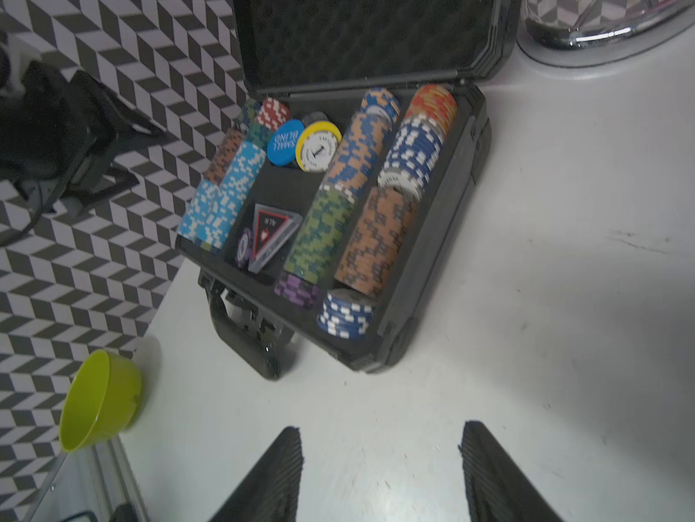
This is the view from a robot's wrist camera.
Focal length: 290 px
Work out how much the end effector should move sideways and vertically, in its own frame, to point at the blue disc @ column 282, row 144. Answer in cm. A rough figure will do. 8 cm left, 6 cm up.
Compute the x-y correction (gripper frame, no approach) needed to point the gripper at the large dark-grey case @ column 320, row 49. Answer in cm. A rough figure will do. 4 cm left, 14 cm up.
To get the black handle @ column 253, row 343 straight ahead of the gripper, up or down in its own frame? Down.
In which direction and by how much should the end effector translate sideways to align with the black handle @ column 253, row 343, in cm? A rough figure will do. 10 cm left.
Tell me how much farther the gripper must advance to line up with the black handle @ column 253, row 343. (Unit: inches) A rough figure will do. 7 in.
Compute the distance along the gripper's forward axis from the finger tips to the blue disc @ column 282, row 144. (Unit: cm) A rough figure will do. 28 cm.
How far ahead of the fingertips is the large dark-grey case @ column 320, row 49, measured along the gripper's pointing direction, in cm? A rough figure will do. 31 cm.
